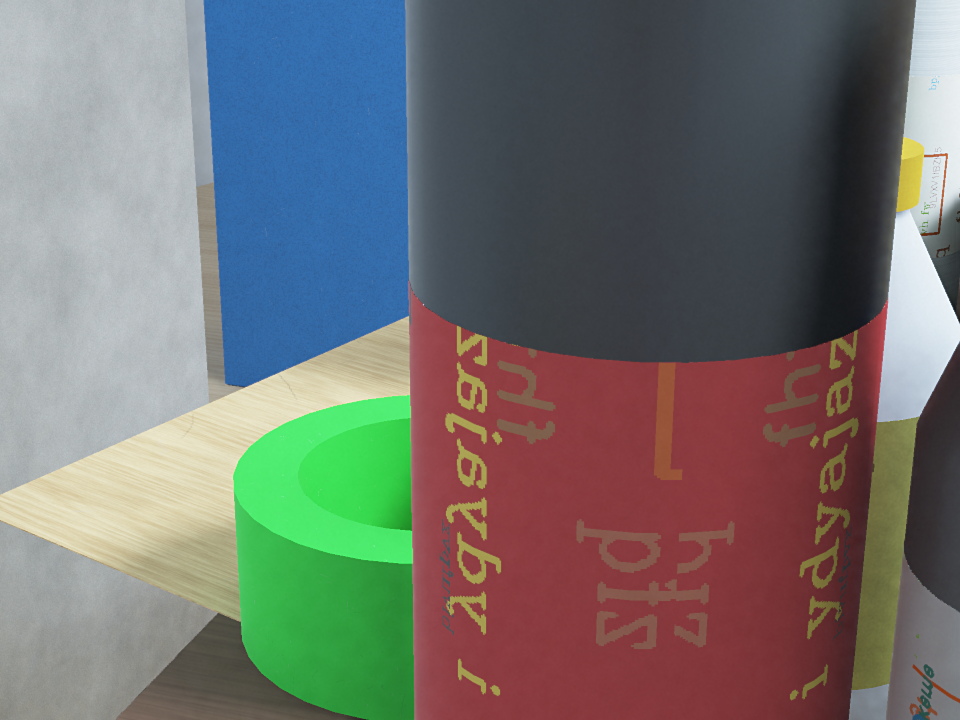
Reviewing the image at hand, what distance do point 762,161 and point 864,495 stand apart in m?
0.077

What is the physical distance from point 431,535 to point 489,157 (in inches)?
3.04

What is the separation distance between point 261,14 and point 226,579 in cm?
207.6

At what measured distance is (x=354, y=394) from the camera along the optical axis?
665mm

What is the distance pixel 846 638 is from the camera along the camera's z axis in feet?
1.053

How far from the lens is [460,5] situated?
0.893ft

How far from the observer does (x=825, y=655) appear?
314 millimetres

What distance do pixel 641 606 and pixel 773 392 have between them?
4.4 cm

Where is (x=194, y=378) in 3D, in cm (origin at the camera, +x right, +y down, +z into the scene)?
(-18.9, 1.2, 113.2)

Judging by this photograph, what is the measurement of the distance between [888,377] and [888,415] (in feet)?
0.033

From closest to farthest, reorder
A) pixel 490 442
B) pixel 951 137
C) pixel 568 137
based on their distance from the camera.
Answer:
pixel 568 137
pixel 490 442
pixel 951 137

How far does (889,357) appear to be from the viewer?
16.13 inches

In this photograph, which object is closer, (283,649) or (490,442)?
(490,442)

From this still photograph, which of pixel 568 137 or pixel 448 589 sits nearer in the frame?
pixel 568 137

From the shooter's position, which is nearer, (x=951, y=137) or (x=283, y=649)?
(x=283, y=649)

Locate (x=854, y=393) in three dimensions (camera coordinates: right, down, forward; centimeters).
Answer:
(6.5, 0.6, 29.6)

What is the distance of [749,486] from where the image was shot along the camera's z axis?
288mm

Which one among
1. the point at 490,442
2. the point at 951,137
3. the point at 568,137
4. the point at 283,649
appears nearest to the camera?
the point at 568,137

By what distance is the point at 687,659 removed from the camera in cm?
29.8

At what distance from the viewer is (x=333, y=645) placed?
0.452m

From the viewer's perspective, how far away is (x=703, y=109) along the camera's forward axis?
10.31 inches

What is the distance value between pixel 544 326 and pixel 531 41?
46mm

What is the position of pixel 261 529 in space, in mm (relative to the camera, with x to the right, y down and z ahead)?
(-58, 45, 458)
